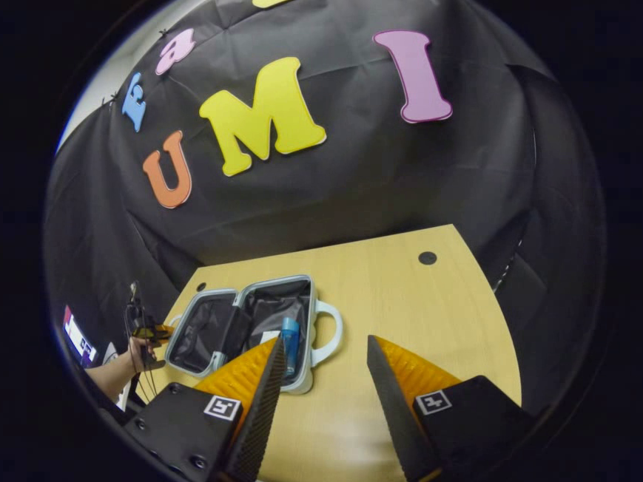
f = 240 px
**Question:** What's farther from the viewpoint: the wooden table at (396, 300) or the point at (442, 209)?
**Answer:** Of the wooden table at (396, 300) and the point at (442, 209), the one with the larger depth is the point at (442, 209).

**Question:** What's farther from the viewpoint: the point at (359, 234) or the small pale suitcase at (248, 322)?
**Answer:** Of the point at (359, 234) and the small pale suitcase at (248, 322), the one with the larger depth is the point at (359, 234).

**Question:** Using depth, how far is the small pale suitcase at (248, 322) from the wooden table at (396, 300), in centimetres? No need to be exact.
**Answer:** The direct distance between the small pale suitcase at (248, 322) and the wooden table at (396, 300) works out to 38 centimetres.

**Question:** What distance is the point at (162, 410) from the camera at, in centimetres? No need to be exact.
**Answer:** The distance between the lens and the point at (162, 410) is 5 centimetres.

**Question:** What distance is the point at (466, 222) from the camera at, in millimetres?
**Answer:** The point at (466, 222) sits 781 millimetres from the camera.

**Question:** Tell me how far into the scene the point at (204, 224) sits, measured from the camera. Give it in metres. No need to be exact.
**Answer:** The camera is separated from the point at (204, 224) by 0.93 metres.

